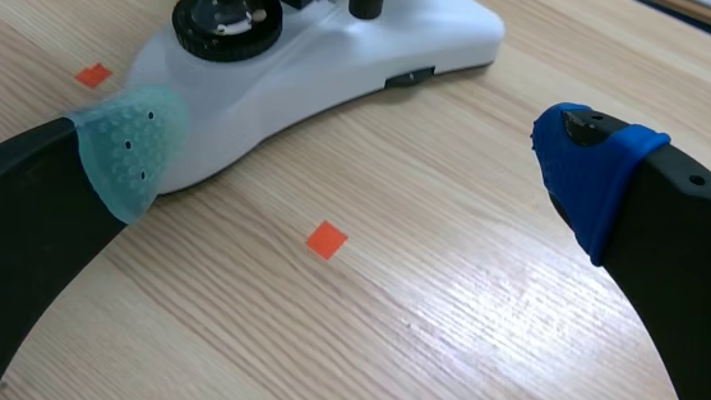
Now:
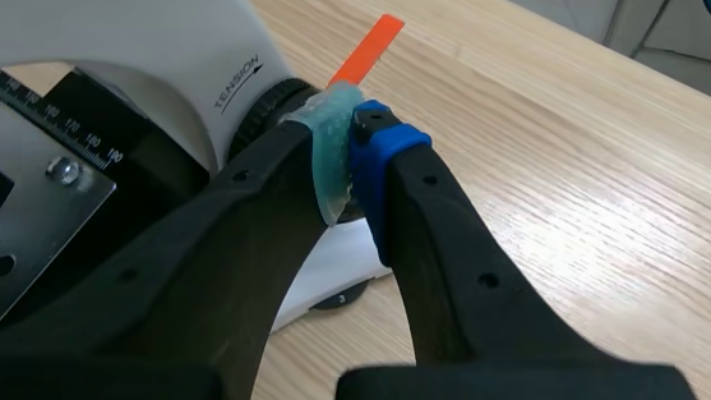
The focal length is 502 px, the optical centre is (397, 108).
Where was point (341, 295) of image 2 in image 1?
[411, 75]
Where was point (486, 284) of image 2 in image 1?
on the gripper
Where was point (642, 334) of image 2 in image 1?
hidden
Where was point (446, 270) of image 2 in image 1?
on the gripper
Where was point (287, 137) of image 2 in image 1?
on the gripper
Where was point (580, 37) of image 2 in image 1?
out of view
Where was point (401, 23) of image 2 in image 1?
out of view
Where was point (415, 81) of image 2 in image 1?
out of view
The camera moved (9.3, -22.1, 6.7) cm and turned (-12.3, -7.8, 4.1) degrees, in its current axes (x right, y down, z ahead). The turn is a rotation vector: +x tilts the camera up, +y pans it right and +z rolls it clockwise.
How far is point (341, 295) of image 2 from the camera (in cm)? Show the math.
Match in image 1: (411, 75)
Lens distortion: small
Corrected for the turn = (411, 75) rotated by (12.3, 7.8, -4.1) degrees = (476, -41)
Disparity in y = -41 - 295 = -336 px
Pixels from centre = -41 - 108 = -149 px
Depth = (focal length * move down - pixels from centre * move ahead) / disparity = (502 * (-22.1) - (-149) * 6.7) / (-336) = (-11094.2 - (-998.3)) / (-336) = -10095.9 / (-336) = 30.0 cm
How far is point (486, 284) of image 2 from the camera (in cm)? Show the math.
Match in image 1: it moves with the camera, so can't triangulate
Depth ≈ 7.0 cm
